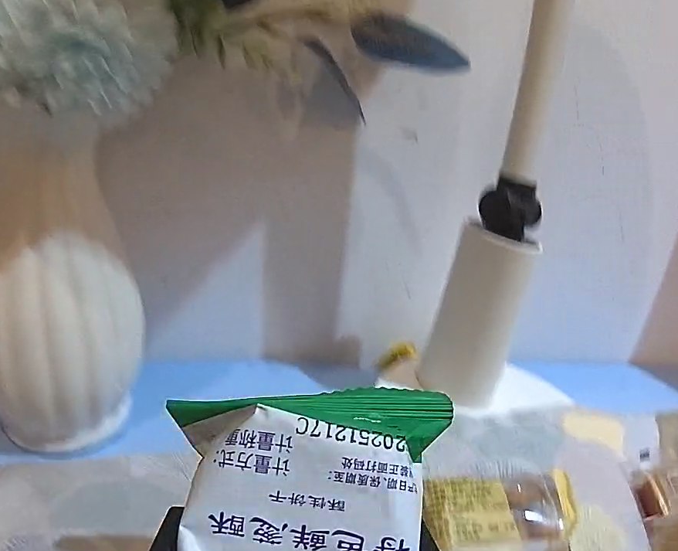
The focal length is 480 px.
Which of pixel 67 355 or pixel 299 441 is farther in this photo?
pixel 67 355

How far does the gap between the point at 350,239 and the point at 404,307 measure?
2.53 inches

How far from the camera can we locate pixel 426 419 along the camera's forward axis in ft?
0.333

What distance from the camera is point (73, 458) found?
0.611 ft

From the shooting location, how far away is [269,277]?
28.5 centimetres

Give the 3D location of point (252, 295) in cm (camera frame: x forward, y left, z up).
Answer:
(28.6, 5.2, -1.2)

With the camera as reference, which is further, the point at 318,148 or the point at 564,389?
the point at 564,389

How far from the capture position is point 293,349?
308 mm

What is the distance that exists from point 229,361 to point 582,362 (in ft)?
1.031

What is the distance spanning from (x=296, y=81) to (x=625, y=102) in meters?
0.249

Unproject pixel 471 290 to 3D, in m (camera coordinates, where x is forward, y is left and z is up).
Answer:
(0.243, -0.069, -0.006)

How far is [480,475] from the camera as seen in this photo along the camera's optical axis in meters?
0.191

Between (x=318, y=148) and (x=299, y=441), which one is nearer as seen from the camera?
(x=299, y=441)

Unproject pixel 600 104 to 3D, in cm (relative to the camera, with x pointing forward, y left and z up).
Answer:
(29.8, -19.2, 13.7)

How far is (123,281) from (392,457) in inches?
5.97

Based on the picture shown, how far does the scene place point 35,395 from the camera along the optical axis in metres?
0.165

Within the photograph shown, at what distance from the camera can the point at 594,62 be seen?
11.19 inches

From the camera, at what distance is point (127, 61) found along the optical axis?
13.4 centimetres

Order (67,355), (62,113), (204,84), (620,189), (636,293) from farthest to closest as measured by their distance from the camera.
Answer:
(636,293) → (620,189) → (204,84) → (67,355) → (62,113)

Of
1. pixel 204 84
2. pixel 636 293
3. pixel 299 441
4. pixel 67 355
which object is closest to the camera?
pixel 299 441

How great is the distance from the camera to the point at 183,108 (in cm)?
23.2

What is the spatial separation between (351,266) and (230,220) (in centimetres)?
8.1

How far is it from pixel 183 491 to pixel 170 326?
122mm
